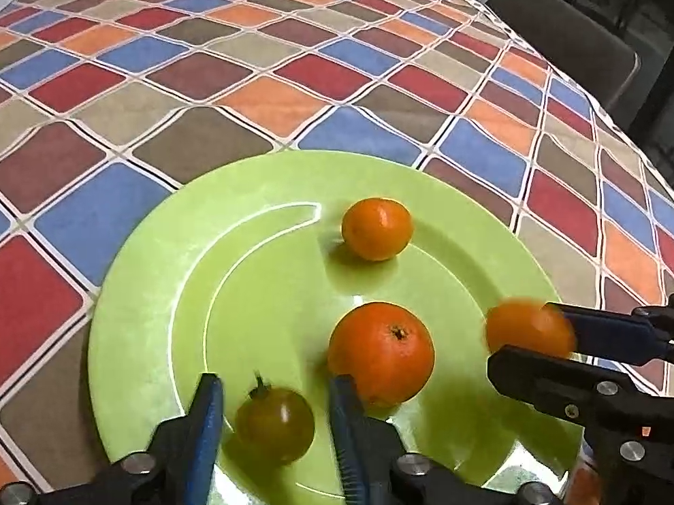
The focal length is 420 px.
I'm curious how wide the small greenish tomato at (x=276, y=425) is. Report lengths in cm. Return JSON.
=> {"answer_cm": 2.6}
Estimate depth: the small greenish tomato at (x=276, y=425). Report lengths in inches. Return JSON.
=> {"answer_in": 4.9}
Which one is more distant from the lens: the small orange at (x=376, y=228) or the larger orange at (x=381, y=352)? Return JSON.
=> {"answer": "small orange"}
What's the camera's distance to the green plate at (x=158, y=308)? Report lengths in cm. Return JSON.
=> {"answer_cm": 16.4}
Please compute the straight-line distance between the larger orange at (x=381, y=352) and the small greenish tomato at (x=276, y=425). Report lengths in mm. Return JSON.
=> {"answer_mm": 45}
